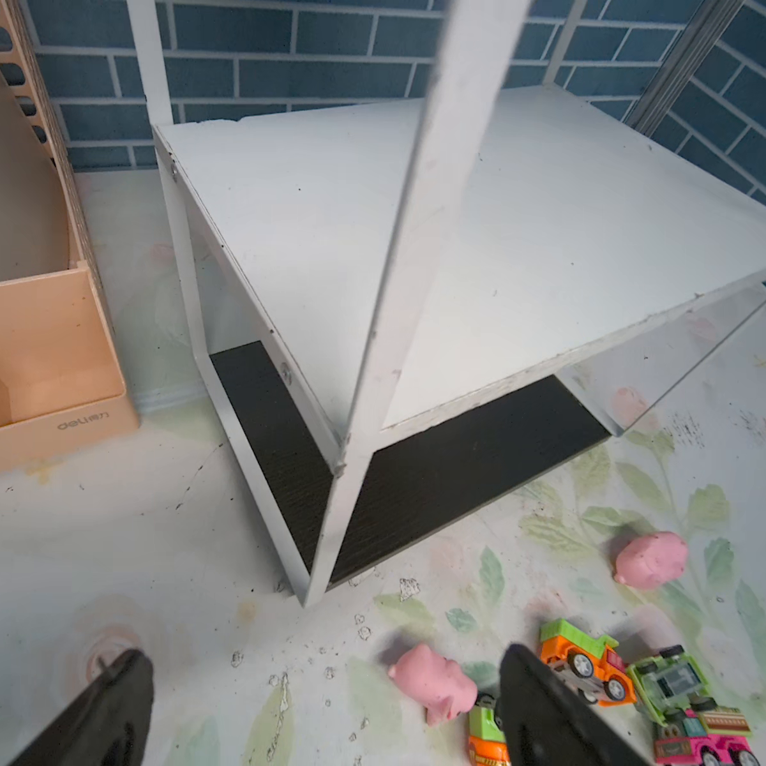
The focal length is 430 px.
Gripper aimed at the dark bottom board seen at 437,474, within 2 inches? nope
Which way is the pig seen at 424,674 from the hand, and how far along each of the hand's axes? right 2.3 inches, then down 5.9 inches, then forward 3.7 inches
Along the direction of approach, how far does the dark bottom board seen at 437,474 lie ahead of the tips? 8.1 inches
